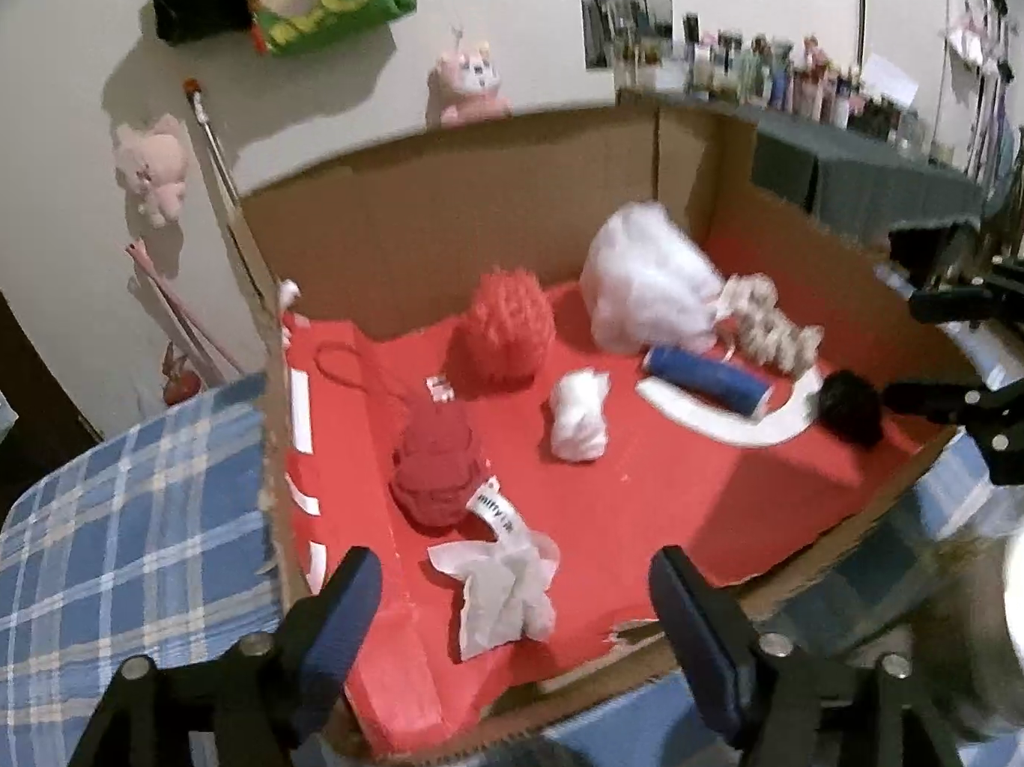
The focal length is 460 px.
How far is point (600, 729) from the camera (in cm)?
14.9
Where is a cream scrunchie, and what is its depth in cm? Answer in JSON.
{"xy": [768, 327], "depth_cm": 26.1}
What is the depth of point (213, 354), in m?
1.087
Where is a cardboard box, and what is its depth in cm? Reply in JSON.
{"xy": [394, 245], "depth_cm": 26.4}
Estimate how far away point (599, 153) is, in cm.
26.7
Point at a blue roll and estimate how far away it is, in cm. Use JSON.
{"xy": [709, 383], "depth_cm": 24.2}
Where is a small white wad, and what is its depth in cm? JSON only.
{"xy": [579, 417], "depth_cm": 22.0}
